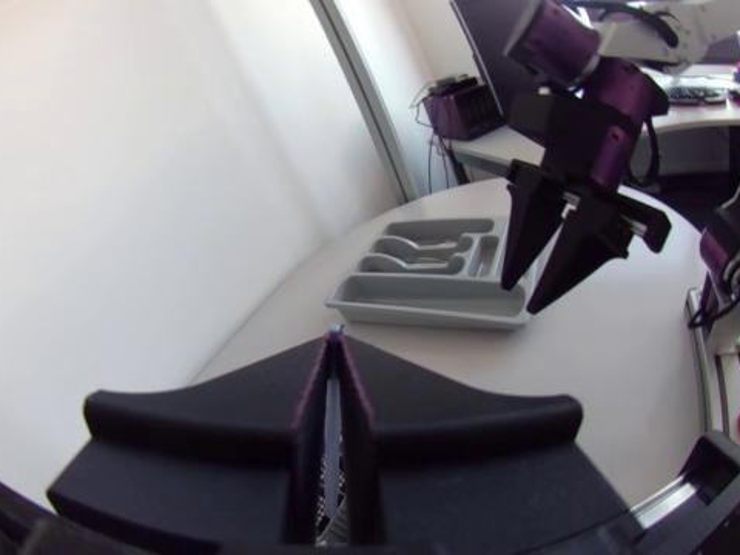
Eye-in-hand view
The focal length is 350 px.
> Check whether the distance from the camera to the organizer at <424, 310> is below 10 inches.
no
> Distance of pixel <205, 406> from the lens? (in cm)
Its depth is about 4.8 centimetres.
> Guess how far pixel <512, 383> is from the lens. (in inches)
16.5 inches, roughly.
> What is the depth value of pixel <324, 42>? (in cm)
Somewhere near 107.6 centimetres.
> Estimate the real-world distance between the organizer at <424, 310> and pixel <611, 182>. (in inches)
That's roughly 14.5 inches.
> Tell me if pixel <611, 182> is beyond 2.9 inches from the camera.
yes
